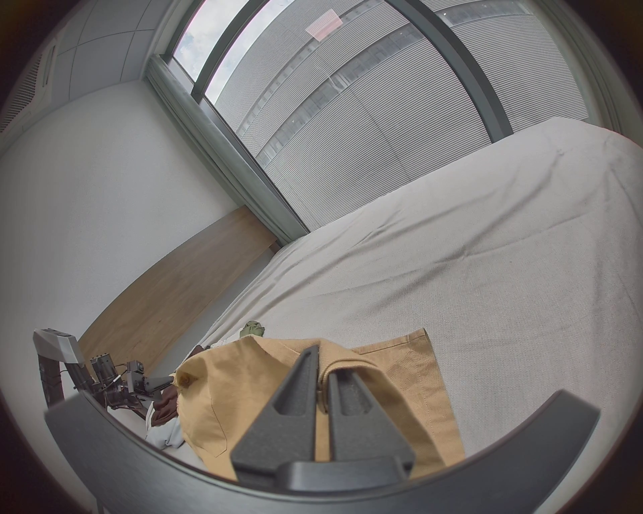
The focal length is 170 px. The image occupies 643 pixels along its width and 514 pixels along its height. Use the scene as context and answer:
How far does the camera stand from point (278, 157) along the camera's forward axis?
108.6 centimetres

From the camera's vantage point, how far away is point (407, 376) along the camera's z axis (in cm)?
15.3

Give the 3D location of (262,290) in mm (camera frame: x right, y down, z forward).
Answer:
(-273, 151, 777)

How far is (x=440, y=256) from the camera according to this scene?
0.26 metres

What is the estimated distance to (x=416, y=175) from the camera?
81.0cm

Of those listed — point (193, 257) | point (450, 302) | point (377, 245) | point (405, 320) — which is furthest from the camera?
point (193, 257)

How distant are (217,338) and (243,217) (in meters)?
0.91

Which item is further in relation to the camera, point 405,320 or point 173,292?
point 173,292

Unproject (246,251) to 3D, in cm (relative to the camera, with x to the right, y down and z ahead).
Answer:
(-52.4, -4.5, 117.1)

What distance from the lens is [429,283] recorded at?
0.24 m

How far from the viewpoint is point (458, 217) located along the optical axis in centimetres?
30.2

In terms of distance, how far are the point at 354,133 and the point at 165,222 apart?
1269 millimetres

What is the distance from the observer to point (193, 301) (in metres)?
0.83

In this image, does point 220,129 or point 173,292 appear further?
point 220,129

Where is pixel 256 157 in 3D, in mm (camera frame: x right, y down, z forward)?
(-487, -758, 1158)

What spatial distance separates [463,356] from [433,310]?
0.08 meters

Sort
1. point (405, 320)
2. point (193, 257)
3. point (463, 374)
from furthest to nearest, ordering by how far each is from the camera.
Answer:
point (193, 257), point (405, 320), point (463, 374)

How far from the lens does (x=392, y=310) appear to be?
25.0 centimetres

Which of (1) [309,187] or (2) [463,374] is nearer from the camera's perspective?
(2) [463,374]

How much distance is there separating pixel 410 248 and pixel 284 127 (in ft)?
3.61

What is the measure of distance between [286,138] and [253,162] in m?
0.34

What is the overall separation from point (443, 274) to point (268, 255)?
1268 mm

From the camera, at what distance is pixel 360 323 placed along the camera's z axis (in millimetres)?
271
